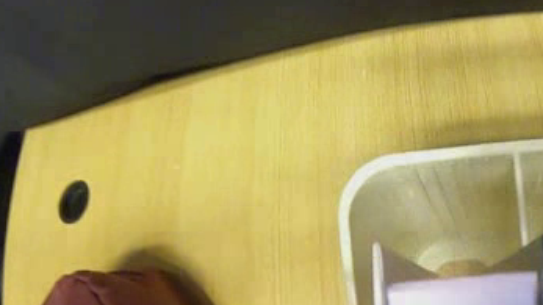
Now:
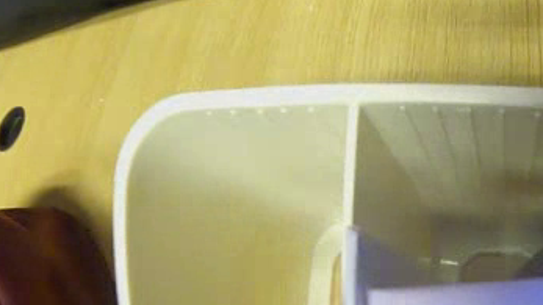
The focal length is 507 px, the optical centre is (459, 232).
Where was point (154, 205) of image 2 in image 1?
[360, 237]
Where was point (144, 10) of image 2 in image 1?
[198, 82]
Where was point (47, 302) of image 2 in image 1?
out of view
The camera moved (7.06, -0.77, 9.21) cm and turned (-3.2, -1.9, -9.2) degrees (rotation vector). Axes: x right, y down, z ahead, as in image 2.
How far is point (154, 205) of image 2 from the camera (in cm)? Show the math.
Same point in image 1: (360, 237)
Lens distortion: too large to triangulate
Estimated depth: about 16.0 cm
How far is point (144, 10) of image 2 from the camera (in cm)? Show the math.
Same point in image 1: (198, 82)
Lens distortion: too large to triangulate
Estimated depth: about 36.6 cm
